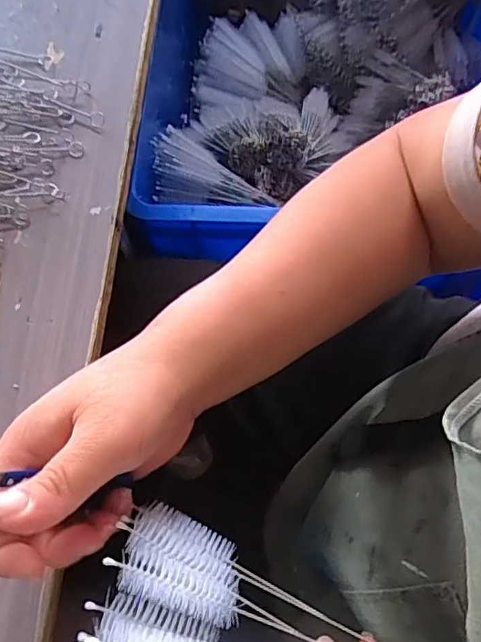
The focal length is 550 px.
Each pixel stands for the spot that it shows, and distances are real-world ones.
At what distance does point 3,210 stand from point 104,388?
192 millimetres

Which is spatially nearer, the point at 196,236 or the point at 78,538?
the point at 78,538

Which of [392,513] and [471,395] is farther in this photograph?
[392,513]

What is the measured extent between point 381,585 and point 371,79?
57.9 centimetres

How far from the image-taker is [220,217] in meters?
0.522

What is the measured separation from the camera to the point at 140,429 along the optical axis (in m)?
0.220

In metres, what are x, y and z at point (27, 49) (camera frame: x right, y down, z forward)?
(-0.156, -0.190, 0.412)

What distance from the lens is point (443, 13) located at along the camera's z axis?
0.709m

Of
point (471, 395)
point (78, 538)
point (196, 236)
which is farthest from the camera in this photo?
point (196, 236)

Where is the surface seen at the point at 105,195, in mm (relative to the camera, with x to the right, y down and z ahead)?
(-91, -79, 367)

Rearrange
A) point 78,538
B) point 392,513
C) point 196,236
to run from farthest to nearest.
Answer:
point 196,236
point 392,513
point 78,538

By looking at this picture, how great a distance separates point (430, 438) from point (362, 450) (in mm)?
59

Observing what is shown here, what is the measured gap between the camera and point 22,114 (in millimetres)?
386

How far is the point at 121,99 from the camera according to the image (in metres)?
0.397

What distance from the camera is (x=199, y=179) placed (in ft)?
1.949

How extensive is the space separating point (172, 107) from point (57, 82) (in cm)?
37.4

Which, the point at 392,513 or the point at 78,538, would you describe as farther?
the point at 392,513

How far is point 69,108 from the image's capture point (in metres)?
0.391

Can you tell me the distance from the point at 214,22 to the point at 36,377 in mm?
645

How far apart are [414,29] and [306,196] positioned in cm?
49.3

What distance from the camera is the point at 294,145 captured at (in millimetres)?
601

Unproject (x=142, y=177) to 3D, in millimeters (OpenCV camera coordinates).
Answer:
(-105, -142, 586)

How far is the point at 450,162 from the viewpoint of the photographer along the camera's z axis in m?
0.296
